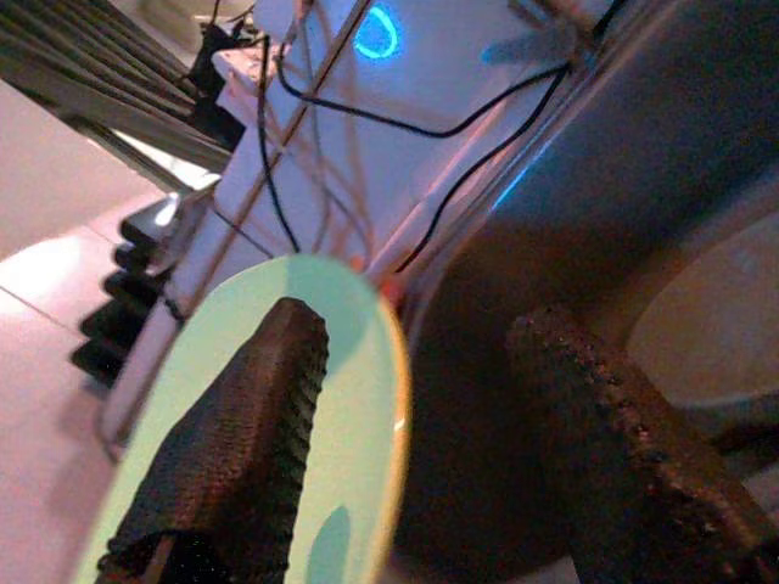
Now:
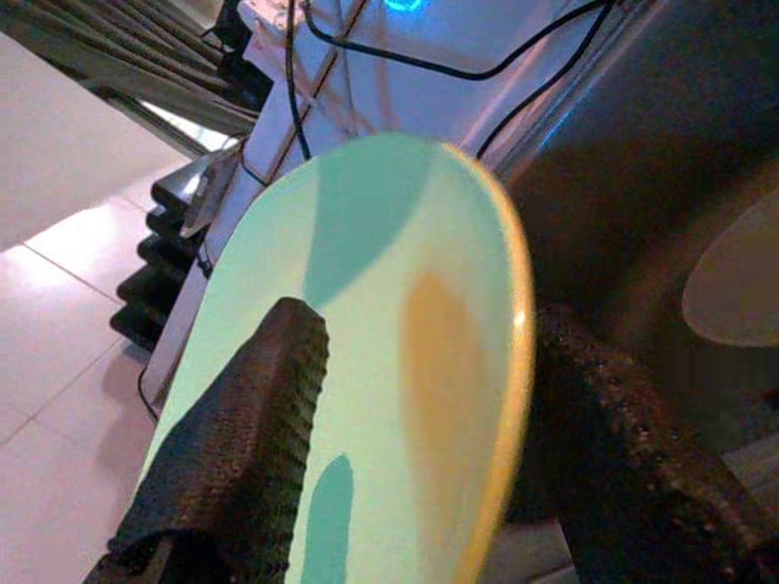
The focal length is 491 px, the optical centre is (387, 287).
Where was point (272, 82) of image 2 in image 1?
[244, 127]
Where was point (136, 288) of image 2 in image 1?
[99, 324]
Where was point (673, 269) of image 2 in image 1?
[622, 320]
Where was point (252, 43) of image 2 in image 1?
[226, 91]
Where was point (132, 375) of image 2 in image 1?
[91, 413]
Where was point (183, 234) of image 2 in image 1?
[150, 272]
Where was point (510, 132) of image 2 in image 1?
[471, 185]
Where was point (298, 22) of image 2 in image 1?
[271, 73]
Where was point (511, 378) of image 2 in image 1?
moved
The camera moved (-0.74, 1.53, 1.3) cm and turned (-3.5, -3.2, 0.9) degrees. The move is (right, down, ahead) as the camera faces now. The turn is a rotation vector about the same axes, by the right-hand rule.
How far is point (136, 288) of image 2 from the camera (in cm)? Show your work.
Same point in image 1: (99, 324)
Lens distortion: small
Without the rotation = (99, 324) rotated by (3.5, 3.2, -0.9) degrees = (136, 297)
Disparity in y = 297 - 288 = 9 px, too small to triangulate
Depth by eye ≈ 82.8 cm
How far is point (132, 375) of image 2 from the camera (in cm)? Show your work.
Same point in image 1: (91, 413)
Lens distortion: small
Without the rotation = (91, 413) rotated by (3.5, 3.2, -0.9) degrees = (133, 382)
Disparity in y = 382 - 375 = 7 px, too small to triangulate
Depth by eye ≈ 94.4 cm
